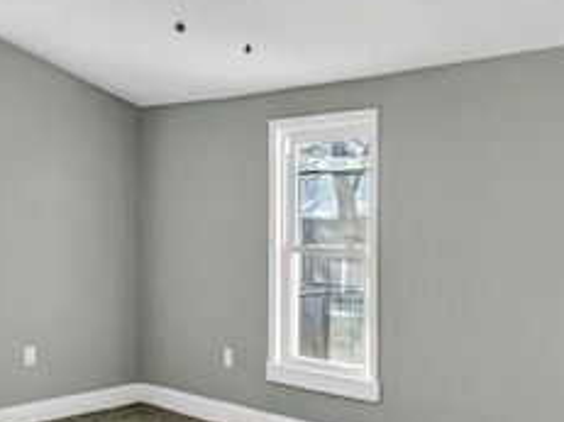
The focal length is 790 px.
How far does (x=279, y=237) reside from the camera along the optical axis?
493cm

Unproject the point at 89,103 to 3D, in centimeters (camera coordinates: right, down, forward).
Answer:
(-127, -71, 557)

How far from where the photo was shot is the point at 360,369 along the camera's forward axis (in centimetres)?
453

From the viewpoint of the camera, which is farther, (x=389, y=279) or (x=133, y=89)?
(x=133, y=89)

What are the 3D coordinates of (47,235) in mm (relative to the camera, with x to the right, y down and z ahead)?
(-1493, 170, 5351)

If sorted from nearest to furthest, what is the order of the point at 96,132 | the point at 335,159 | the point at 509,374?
the point at 509,374 → the point at 335,159 → the point at 96,132

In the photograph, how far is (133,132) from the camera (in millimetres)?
5832

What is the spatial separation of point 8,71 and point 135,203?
1234 millimetres

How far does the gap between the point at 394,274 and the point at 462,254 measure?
0.46 metres

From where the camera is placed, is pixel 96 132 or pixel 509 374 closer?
pixel 509 374

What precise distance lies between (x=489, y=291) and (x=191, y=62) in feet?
7.15

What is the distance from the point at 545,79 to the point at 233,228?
7.73ft

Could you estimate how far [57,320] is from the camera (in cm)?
539

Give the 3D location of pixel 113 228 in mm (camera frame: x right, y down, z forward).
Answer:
(-1153, 131, 5722)

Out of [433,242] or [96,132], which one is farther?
[96,132]

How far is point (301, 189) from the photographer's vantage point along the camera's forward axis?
4944 mm

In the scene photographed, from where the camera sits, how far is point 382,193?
428 centimetres

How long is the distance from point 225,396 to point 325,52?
2373 mm

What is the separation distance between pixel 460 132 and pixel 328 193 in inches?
44.0

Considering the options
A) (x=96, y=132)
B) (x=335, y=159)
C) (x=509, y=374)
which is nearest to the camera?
(x=509, y=374)

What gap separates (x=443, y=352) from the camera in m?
3.95

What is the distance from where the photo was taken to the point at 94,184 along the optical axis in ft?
18.4

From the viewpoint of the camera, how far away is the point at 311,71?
4.45 metres
